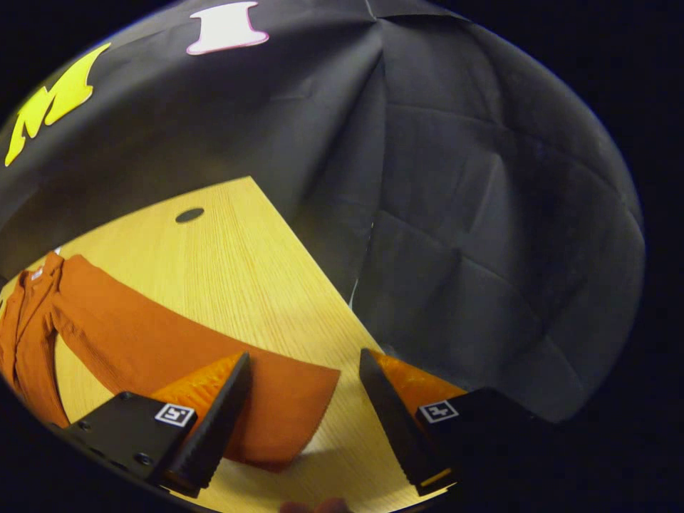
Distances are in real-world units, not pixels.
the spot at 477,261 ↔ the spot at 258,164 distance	22 inches
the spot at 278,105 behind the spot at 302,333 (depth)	9 inches
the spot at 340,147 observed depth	21 inches
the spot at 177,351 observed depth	5 inches
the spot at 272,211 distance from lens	13 inches
